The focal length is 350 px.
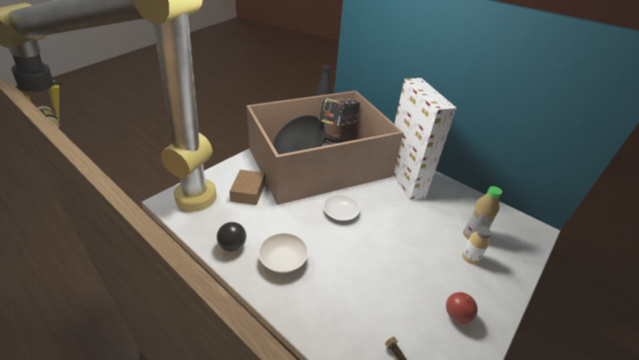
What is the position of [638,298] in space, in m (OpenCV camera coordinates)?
(1.478, 0.547, 1.618)

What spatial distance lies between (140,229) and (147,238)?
0.02 m

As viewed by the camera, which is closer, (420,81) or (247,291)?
(247,291)

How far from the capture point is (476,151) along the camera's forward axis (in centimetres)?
118.7

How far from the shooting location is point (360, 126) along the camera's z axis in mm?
1267

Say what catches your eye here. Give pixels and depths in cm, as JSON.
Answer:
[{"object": "bowl", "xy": [341, 207], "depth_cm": 101.9}, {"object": "ball", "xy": [231, 236], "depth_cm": 82.8}, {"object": "bottle", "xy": [476, 246], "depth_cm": 85.4}]

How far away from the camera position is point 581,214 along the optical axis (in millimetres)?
2050

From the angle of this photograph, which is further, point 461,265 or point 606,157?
point 606,157

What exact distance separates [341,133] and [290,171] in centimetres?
44.3

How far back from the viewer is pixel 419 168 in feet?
3.25

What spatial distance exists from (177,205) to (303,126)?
45.4cm

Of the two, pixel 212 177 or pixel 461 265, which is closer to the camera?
pixel 461 265

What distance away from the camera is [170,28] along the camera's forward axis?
0.68 metres

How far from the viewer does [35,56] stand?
0.94 meters

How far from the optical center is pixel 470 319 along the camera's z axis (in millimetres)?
731

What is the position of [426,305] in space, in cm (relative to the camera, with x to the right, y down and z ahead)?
(24.2, 28.3, 79.1)

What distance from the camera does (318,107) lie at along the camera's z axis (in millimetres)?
1224

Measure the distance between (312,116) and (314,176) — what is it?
21.8 centimetres
